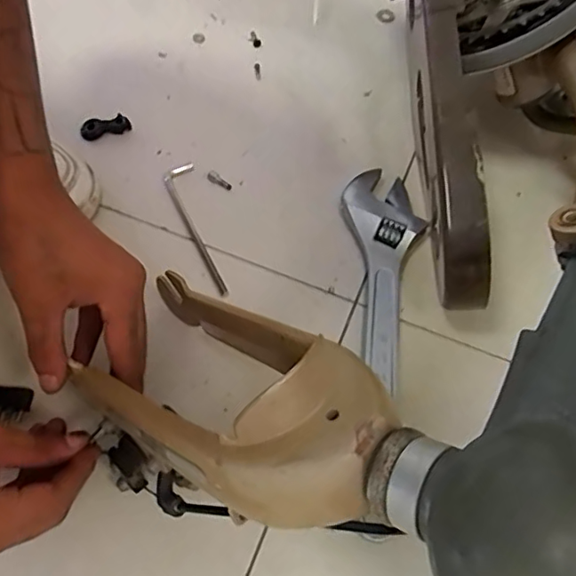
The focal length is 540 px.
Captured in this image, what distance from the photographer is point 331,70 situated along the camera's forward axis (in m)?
0.550

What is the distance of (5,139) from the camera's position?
311 mm

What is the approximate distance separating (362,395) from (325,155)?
1.023 feet

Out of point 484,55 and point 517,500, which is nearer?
point 517,500

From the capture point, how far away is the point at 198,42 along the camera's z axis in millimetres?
561

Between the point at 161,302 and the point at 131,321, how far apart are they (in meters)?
0.102

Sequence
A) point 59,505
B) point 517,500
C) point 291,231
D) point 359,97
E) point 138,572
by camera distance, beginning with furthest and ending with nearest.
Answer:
point 359,97 → point 291,231 → point 138,572 → point 59,505 → point 517,500

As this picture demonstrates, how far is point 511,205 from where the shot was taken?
0.488 metres

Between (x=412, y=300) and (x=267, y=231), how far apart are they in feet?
0.443

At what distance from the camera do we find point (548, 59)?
40.7cm

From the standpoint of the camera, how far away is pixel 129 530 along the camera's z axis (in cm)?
35.1

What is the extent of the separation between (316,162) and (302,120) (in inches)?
2.04

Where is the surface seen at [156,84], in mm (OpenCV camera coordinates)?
(-129, -200, 533)

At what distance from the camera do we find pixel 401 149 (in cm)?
50.5

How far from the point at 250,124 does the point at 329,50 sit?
0.435 ft

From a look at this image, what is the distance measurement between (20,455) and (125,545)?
9.4cm

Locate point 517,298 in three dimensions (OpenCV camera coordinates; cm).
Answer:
(19.1, 0.8, 44.8)

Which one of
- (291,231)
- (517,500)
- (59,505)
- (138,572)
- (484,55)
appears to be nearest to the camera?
(517,500)

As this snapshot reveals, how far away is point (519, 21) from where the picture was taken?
386 mm

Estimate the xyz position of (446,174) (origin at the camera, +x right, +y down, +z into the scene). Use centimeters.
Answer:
(10.7, -7.6, 36.4)

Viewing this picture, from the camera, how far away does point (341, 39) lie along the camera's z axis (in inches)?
22.43

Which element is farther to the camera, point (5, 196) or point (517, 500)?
point (5, 196)

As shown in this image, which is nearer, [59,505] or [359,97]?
[59,505]
